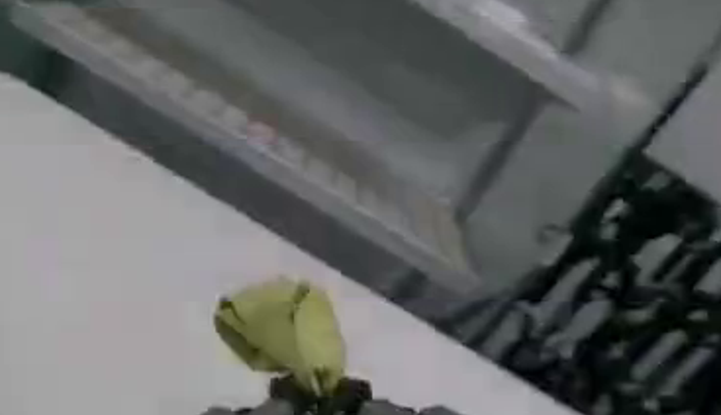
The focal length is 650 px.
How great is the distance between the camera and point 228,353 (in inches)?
17.59

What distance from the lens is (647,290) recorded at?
1.187 metres

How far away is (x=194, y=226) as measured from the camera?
576 mm

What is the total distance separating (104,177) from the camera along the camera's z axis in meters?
0.550

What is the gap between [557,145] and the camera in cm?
118.9

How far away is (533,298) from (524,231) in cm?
33.3

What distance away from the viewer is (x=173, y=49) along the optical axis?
4.125ft

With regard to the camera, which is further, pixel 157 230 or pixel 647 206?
pixel 647 206

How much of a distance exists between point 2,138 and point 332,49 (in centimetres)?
96.0

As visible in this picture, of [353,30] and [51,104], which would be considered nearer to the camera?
[51,104]

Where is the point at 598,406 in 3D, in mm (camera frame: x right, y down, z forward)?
(476, 403, 1355)

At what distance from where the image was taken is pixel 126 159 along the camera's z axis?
0.601 meters

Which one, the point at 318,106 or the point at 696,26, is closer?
the point at 696,26

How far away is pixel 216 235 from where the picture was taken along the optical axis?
58.5 centimetres

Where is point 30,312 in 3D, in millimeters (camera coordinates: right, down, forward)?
(-196, 62, 361)

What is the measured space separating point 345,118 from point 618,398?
0.806 metres

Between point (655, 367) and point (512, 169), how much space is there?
513mm
